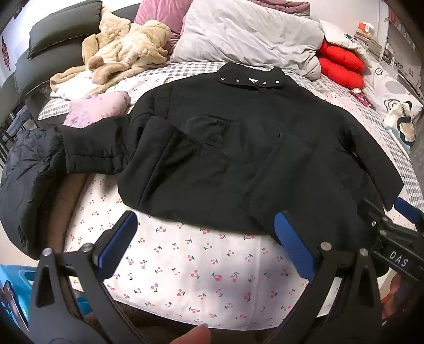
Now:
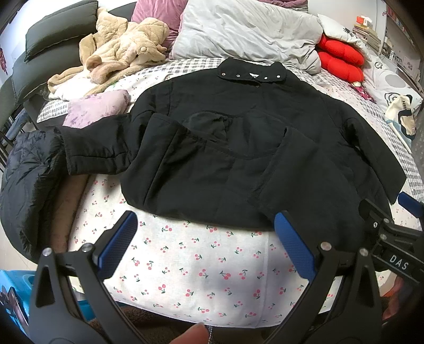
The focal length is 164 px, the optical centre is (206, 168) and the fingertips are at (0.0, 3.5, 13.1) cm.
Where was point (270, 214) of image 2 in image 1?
[262, 218]
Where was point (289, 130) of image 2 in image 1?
[283, 135]
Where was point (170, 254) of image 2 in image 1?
[163, 255]
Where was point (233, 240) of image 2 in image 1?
[225, 243]
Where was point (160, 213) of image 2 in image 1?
[155, 214]
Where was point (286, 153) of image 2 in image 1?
[279, 159]
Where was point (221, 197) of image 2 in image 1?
[215, 200]
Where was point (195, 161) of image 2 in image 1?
[191, 164]
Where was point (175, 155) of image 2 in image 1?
[171, 158]
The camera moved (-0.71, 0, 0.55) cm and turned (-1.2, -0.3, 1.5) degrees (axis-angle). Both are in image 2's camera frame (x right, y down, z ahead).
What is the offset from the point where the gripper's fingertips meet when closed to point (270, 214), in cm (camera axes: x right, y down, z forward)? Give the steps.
In image 1: (262, 218)
Lens distortion: small
With the camera's turn undone = (262, 218) rotated by (1.2, 0.3, -1.5) degrees = (264, 213)
Shift in x = 264 - 270 = -6 px, too small to triangulate
Estimated depth: about 17.1 cm
Right of the camera: about 7.3 cm
Down from the camera: about 5.3 cm
From the fingertips = (right, down, depth) - fingertips = (7.3, 5.3, 17.1) - (0.0, 3.5, 13.1) = (7.3, 1.8, 4.0) cm
Between the fingers? no
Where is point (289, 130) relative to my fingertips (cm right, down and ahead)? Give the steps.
In image 1: (283, 135)
Lens distortion: too large to triangulate
Estimated depth: about 18.6 cm
Right of the camera: about 10.6 cm
Down from the camera: about -4.9 cm
From the fingertips = (right, down, depth) - fingertips = (10.6, -4.9, 18.6) - (0.0, 3.5, 13.1) = (10.6, -8.4, 5.5) cm
Between the fingers? no
